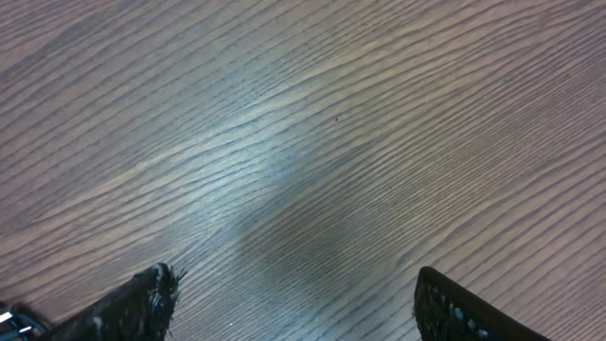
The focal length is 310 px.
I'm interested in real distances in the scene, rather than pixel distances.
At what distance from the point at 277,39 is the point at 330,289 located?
0.668 feet

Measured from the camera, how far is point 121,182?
0.23 metres

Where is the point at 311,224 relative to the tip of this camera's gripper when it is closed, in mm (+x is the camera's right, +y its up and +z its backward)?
(9, -8, -147)

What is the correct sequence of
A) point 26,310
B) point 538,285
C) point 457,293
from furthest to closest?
point 538,285 > point 26,310 > point 457,293

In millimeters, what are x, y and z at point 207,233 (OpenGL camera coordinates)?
(-71, -49, -235)

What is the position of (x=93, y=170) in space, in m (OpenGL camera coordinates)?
(-0.156, -0.001, -0.230)

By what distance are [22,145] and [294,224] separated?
0.21 meters

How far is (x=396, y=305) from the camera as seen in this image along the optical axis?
24.4cm

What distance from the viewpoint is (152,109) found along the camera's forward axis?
23.6cm

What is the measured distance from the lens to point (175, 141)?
0.775 feet

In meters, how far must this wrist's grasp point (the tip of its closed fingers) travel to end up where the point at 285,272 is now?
0.15

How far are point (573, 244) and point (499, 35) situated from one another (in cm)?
19.0

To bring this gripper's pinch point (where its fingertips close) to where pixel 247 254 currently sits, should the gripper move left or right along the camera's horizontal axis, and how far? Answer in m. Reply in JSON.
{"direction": "left", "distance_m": 0.040}

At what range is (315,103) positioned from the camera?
247 millimetres

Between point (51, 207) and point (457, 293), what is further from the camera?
point (51, 207)

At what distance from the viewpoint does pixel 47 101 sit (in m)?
0.23

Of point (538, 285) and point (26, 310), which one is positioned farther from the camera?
point (538, 285)

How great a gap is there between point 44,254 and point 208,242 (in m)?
0.12

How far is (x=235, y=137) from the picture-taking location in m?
0.24

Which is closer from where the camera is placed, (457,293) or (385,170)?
(457,293)

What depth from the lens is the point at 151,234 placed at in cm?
23.1

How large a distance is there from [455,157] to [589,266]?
0.15 metres

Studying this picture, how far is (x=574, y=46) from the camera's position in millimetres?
269

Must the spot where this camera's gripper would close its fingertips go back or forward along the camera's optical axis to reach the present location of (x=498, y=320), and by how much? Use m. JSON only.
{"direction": "back", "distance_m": 0.032}

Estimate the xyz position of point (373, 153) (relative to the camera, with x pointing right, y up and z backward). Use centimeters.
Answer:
(5.9, 1.2, -24.9)

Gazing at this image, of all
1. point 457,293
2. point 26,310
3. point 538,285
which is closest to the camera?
point 457,293

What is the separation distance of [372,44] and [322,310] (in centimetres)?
21.9
